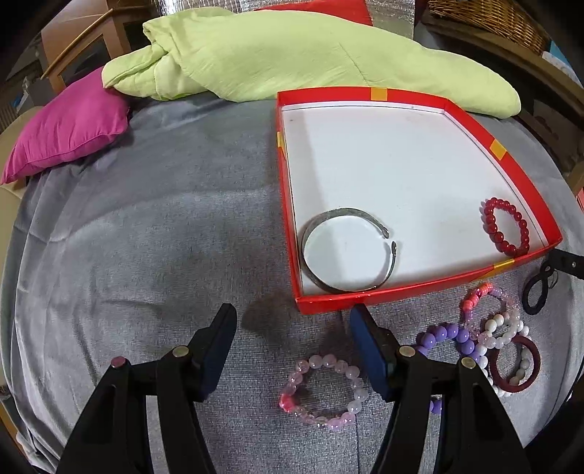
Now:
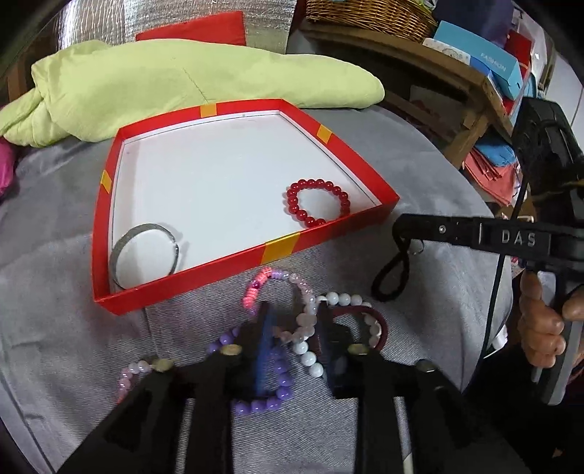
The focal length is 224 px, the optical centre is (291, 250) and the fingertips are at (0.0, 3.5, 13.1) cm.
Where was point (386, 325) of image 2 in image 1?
[539, 362]
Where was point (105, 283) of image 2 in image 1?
[298, 272]
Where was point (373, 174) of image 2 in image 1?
[543, 205]
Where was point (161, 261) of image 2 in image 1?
[368, 256]
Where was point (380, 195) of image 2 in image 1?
[547, 229]
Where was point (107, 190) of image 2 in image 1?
[284, 156]
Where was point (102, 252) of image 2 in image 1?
[292, 231]
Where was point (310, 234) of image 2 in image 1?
[516, 259]
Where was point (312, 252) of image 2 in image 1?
[510, 274]
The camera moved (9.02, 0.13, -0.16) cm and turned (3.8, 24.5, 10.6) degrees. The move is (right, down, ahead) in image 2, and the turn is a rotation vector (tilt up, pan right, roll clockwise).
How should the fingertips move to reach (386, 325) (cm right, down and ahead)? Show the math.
Same point in image 1: (539, 362)
Lens distortion: too large to triangulate
Depth by eye ~ 14.7 cm
Right of the camera ~ 6.9 cm
Down from the camera ~ 5.5 cm
Offset = (right, down, depth) - fingertips = (6.9, 5.5, 14.7) - (0.0, 3.5, 13.1) = (6.9, 2.0, 1.6) cm
Between the fingers? no
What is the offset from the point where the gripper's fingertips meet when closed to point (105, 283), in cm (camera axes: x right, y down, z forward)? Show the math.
Same point in image 1: (298, 272)
Lens distortion: too large to triangulate
Depth by eye ~ 12.1 cm
Right of the camera ~ -13.7 cm
Down from the camera ~ 2.5 cm
Offset = (right, down, depth) - fingertips = (-13.7, 2.5, 12.1) - (0.0, 3.5, 13.1) = (-13.7, -1.0, -1.0) cm
Between the fingers? no
